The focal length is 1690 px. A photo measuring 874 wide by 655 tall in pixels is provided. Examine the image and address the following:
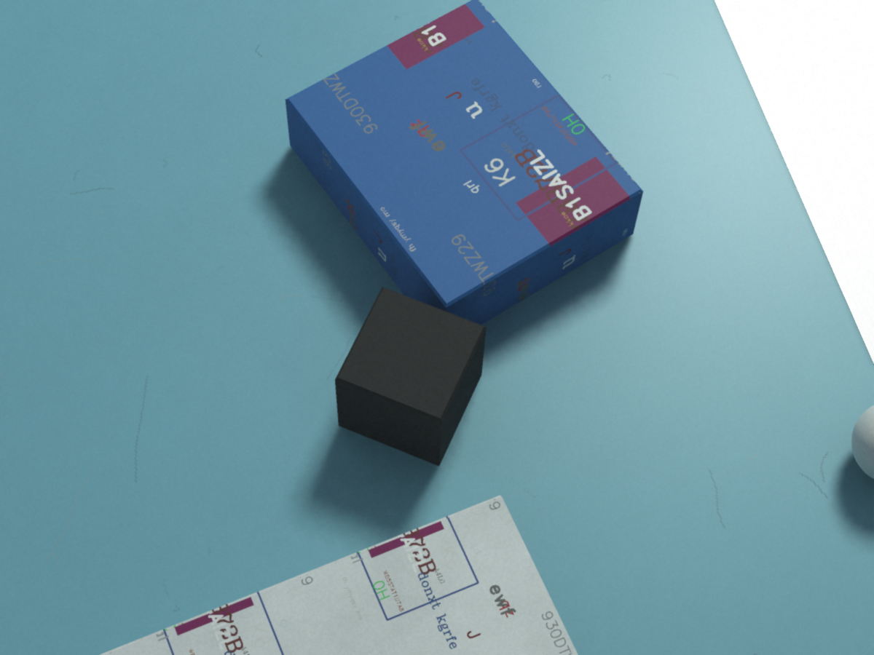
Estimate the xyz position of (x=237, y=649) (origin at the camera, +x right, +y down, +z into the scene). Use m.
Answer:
(-0.057, 0.092, 0.482)

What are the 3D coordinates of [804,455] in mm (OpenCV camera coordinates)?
(114, 40, 525)

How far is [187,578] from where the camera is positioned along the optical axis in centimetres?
50.2

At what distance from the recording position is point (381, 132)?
544 millimetres

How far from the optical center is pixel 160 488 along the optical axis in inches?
20.30

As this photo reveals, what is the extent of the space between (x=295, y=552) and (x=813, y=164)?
221 millimetres

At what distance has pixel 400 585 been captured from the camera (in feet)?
1.613

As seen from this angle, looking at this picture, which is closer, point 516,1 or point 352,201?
point 352,201

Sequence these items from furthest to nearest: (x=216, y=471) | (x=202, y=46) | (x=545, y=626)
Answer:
(x=202, y=46) > (x=216, y=471) > (x=545, y=626)

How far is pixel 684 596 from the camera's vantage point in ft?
1.650

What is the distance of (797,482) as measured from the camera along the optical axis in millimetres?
520

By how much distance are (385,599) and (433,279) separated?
9.9 centimetres

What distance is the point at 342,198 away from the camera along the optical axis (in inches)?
21.71

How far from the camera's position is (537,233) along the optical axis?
52.7 centimetres

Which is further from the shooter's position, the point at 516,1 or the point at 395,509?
the point at 516,1

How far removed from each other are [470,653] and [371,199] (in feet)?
0.476
